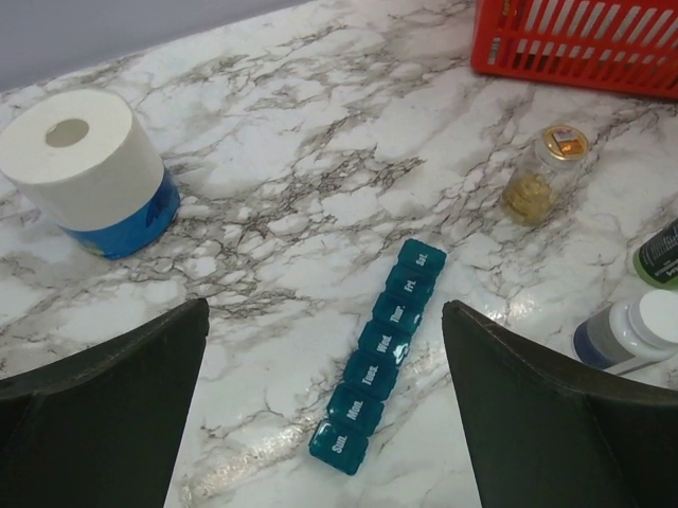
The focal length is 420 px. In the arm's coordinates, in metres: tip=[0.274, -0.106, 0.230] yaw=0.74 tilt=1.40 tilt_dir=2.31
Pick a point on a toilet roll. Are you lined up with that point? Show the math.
Toilet roll: at (78, 153)
Spot straight below the gripper: (336, 409)
Gap right in the image ≈ -0.200 m
Gap up in the image ≈ 0.176 m
Image right, in the arm's axes = (cos(yaw), sin(yaw)) = (cos(0.74), sin(0.74)) = (0.738, 0.674)
Image up, in the arm's axes = (-sin(yaw), cos(yaw)) = (-0.674, 0.738)
Move = gap right × image right + gap up × image up = -0.200 × (0.738, 0.674) + 0.176 × (-0.674, 0.738) = (-0.266, -0.005) m
Goal = tip + move = (0.274, -0.106) + (-0.266, -0.005) = (0.008, -0.111) m
Distance to move = √((-0.266)² + (-0.005)²) = 0.266 m
Lined up (within 0.02 m)? 0.266 ≥ 0.02, so no
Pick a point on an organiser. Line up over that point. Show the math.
Organiser: at (340, 441)
Spot straight below the gripper: (336, 409)
Gap right in the image ≈ 0.003 m
Gap up in the image ≈ -0.022 m
Image right, in the arm's axes = (cos(yaw), sin(yaw)) = (cos(0.74), sin(0.74)) = (0.738, 0.674)
Image up, in the arm's axes = (-sin(yaw), cos(yaw)) = (-0.674, 0.738)
Move = gap right × image right + gap up × image up = 0.003 × (0.738, 0.674) + (-0.022) × (-0.674, 0.738) = (0.017, -0.014) m
Goal = tip + move = (0.274, -0.106) + (0.017, -0.014) = (0.291, -0.120) m
Distance to move = √(0.017² + (-0.014)²) = 0.022 m
Lined up before the move (within 0.02 m)? 0.022 ≥ 0.02, so no
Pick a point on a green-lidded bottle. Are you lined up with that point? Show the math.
Green-lidded bottle: at (655, 259)
Spot straight below the gripper: (336, 409)
Gap right in the image ≈ 0.285 m
Gap up in the image ≈ 0.124 m
Image right, in the arm's axes = (cos(yaw), sin(yaw)) = (cos(0.74), sin(0.74)) = (0.738, 0.674)
Image up, in the arm's axes = (-sin(yaw), cos(yaw)) = (-0.674, 0.738)
Move = gap right × image right + gap up × image up = 0.285 × (0.738, 0.674) + 0.124 × (-0.674, 0.738) = (0.127, 0.284) m
Goal = tip + move = (0.274, -0.106) + (0.127, 0.284) = (0.401, 0.178) m
Distance to move = √(0.127² + 0.284²) = 0.311 m
Lined up (within 0.02 m)? 0.311 ≥ 0.02, so no
